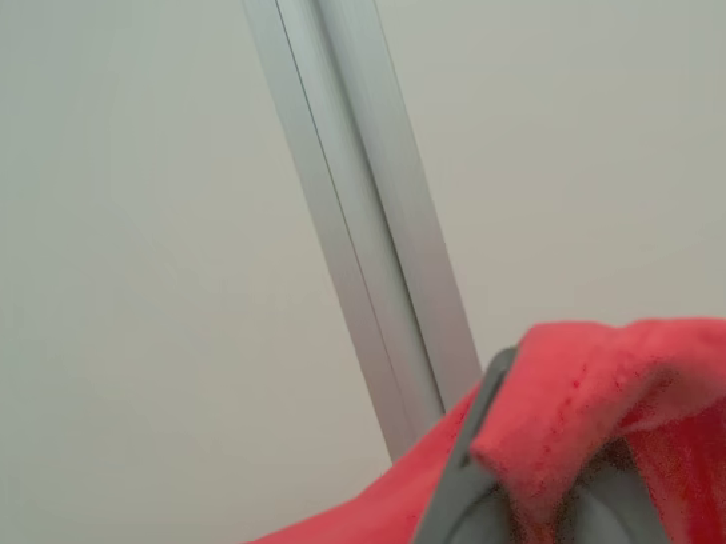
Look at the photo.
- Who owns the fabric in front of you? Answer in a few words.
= I can't tell from the photo
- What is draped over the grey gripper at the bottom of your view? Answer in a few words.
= A red cloth
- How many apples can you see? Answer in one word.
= Zero
- what is distance of pixel (x=251, y=328) to the camera
Answer in cm. Roughly is fine. Digits only.
= 44
- What's the z-distance of the metal strip @ (x=339, y=124) from the camera in cm? Roughly is fine. Digits only.
= 44
